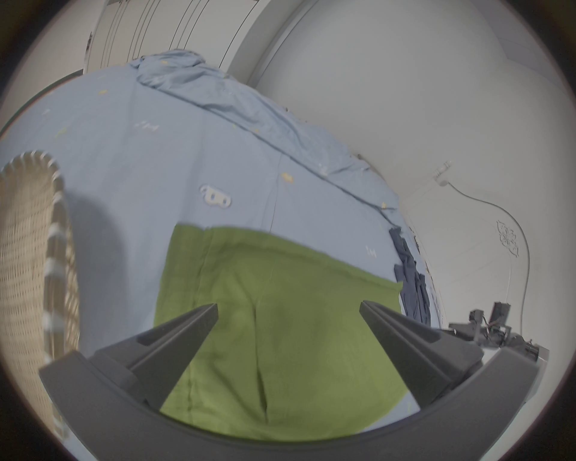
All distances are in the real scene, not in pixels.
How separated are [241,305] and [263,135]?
433mm

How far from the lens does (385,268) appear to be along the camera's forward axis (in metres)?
0.420

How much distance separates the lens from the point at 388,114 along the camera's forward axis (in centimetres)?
101.0

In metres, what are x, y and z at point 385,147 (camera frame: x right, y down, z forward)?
(0.952, -0.812, 1.256)

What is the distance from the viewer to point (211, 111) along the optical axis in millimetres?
338

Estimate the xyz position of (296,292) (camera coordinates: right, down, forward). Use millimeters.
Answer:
(11, 79, 190)

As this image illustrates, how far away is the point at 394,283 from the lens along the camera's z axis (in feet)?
1.140

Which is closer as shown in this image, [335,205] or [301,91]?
[335,205]

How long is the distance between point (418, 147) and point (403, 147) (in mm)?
149

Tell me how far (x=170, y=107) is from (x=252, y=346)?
1.669ft

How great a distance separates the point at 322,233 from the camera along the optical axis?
1.051ft

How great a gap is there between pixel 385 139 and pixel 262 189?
154.7 centimetres

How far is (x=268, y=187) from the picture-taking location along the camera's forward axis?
298mm

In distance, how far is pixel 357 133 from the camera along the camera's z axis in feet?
3.957

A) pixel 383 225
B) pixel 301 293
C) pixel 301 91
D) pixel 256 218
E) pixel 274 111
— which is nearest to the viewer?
pixel 301 293

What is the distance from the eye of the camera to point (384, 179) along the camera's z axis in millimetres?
1425

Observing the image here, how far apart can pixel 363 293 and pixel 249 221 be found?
246 millimetres

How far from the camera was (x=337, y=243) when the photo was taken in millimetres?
333

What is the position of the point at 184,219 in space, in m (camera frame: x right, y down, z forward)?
(-0.131, -0.014, 0.173)

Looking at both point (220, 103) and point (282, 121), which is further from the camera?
point (282, 121)

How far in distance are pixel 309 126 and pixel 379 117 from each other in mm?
1026

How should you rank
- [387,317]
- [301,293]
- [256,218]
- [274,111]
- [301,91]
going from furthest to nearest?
[301,91]
[274,111]
[256,218]
[301,293]
[387,317]

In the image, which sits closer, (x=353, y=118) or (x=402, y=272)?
(x=402, y=272)
